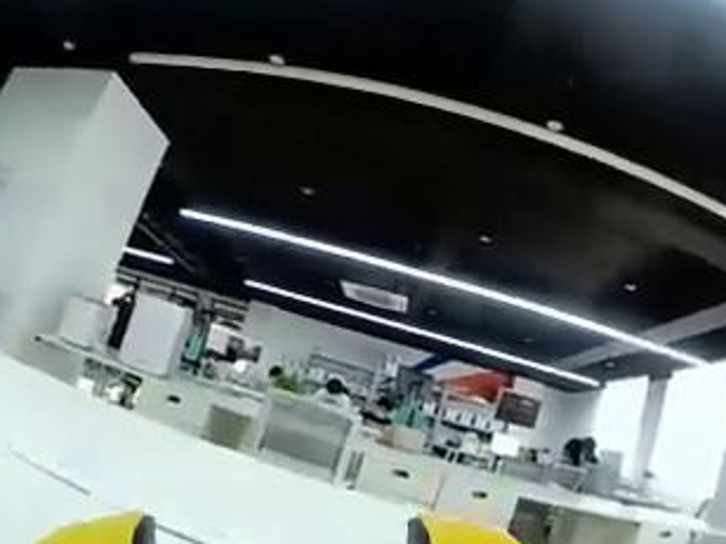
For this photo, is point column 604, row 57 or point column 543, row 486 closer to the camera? Point column 604, row 57
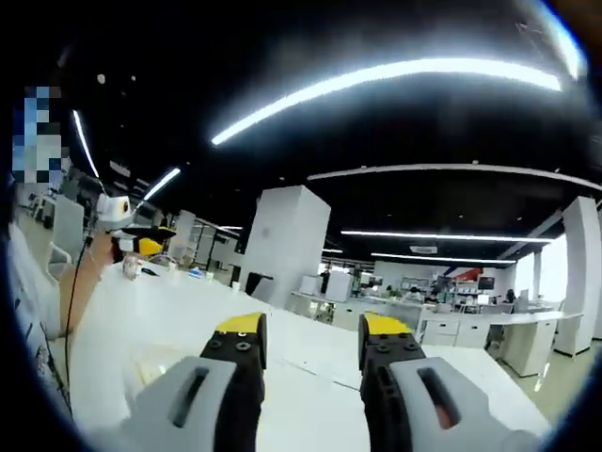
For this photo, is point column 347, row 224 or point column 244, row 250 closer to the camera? Point column 244, row 250
